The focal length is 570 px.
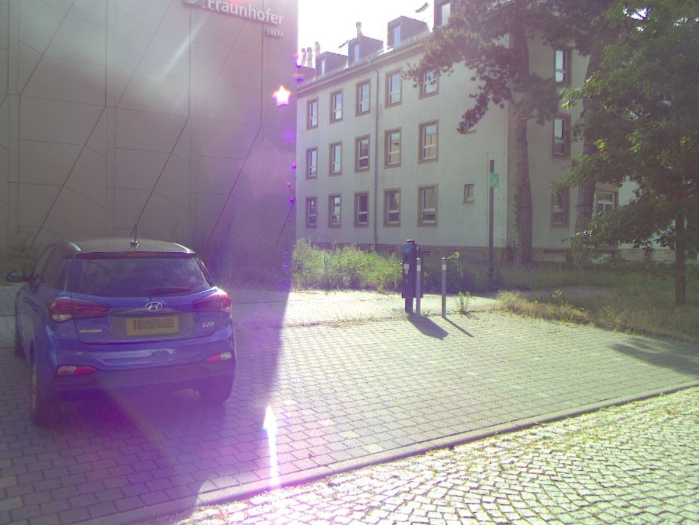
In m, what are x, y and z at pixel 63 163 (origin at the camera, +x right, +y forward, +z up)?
(-8.55, 16.22, 2.83)

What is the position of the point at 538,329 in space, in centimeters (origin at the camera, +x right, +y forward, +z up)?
(309, 992, -105)

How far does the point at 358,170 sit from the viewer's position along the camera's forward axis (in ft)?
122

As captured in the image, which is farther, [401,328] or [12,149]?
[12,149]

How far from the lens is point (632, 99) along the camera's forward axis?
1263cm

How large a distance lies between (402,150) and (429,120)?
2.36 metres

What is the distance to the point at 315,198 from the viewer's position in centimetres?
4114

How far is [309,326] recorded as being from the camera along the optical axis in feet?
30.0

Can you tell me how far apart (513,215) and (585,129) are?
10800mm

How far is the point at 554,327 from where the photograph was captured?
405 inches

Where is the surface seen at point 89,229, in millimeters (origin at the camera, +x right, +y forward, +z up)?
(-7947, 16779, 952)

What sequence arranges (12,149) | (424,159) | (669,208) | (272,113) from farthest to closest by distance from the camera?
(424,159), (272,113), (12,149), (669,208)

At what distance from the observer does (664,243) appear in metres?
13.8

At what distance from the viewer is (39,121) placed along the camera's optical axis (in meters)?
15.8

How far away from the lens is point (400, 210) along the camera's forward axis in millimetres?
34008

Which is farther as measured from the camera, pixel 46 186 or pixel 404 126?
pixel 404 126

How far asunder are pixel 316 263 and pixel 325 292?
2.75 meters

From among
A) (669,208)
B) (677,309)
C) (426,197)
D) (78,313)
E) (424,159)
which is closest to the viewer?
(78,313)

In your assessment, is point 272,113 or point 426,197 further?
point 426,197

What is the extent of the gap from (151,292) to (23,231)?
44.3 ft

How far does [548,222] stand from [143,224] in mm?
20968

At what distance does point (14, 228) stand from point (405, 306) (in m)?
11.4

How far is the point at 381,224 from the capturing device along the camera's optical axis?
116 feet
